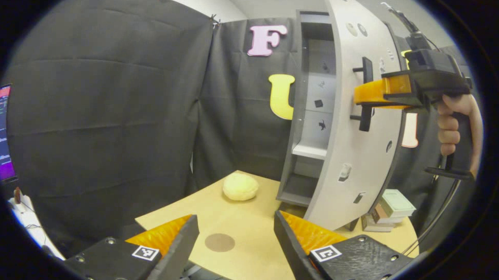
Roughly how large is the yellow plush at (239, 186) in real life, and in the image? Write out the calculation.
Actual size ≈ 17.5 cm
Endpoints: (222, 186), (258, 186)
Apparent size = 258 − 222 = 36 px
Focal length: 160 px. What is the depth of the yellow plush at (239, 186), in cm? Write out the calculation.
Distance from the camera = focal length × actual size / apparent size = 160 × 17.5 / 36 = 77.8 cm
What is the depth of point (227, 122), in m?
1.133
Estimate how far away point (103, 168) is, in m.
0.753
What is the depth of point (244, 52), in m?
1.067
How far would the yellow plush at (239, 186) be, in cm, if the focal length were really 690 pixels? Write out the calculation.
Distance from the camera = focal length × actual size / apparent size = 690 × 17.5 / 36 = 335.4 cm
